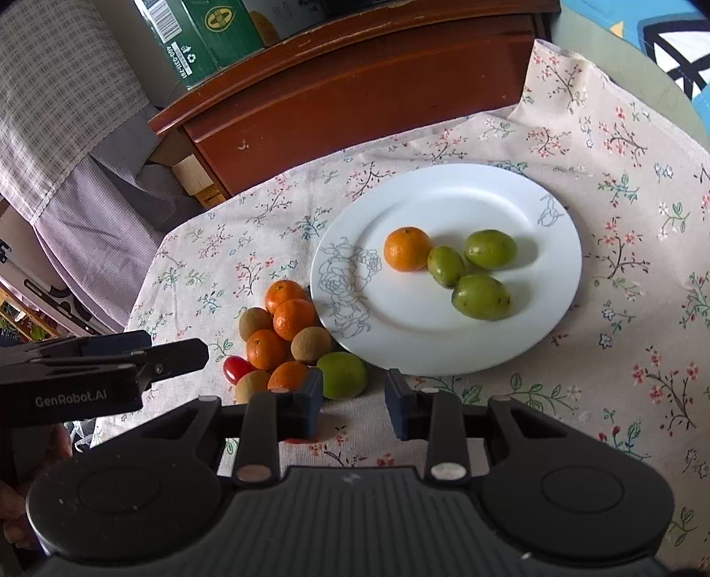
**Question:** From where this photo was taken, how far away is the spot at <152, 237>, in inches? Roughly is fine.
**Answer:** 21

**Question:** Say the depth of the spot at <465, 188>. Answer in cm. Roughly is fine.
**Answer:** 27

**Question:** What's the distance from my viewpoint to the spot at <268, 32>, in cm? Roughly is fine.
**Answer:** 26

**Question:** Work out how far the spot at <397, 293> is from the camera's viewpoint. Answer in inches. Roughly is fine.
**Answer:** 9

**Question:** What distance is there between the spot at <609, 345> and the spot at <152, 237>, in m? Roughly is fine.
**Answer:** 0.66

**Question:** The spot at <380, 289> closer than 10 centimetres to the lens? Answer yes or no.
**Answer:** No.

